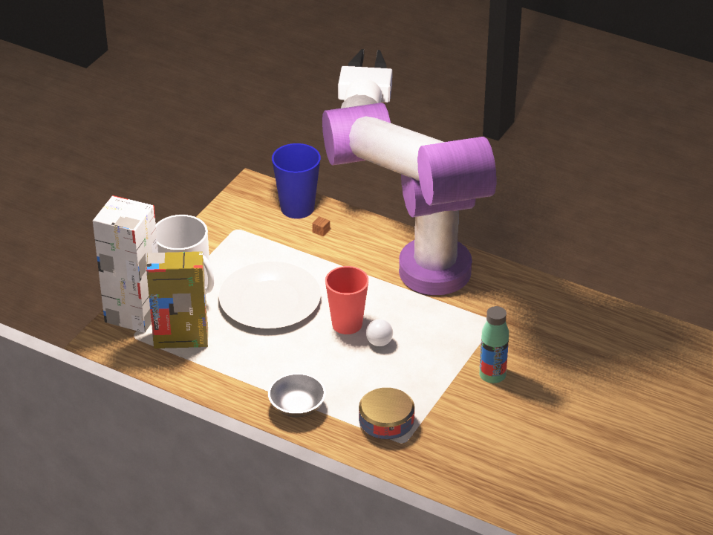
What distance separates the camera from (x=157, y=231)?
3.019 m

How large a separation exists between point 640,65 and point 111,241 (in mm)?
2352

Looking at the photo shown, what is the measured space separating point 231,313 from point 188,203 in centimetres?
146.5

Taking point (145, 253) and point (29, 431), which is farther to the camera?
point (145, 253)

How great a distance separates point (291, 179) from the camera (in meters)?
3.139

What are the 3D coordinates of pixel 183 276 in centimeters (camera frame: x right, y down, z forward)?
(-26.8, 1.3, 285.8)

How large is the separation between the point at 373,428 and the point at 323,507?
0.429 metres

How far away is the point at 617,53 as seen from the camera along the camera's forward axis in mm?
4925

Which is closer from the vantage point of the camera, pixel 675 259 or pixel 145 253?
pixel 145 253

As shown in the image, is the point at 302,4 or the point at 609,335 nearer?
the point at 609,335

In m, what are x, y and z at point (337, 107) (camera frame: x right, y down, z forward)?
(-0.048, -0.410, 4.738)

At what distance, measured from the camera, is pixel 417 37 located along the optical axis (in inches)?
196.26

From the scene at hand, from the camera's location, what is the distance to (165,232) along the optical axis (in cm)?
304.2

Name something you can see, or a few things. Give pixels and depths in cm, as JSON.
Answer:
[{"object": "box", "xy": [177, 299], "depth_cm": 288.9}, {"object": "can", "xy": [386, 413], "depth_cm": 279.3}]

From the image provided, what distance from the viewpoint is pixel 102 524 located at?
2.657 m

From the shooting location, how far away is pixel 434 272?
304.4cm

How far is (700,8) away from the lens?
4809 millimetres

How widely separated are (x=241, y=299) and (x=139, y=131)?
1704 millimetres
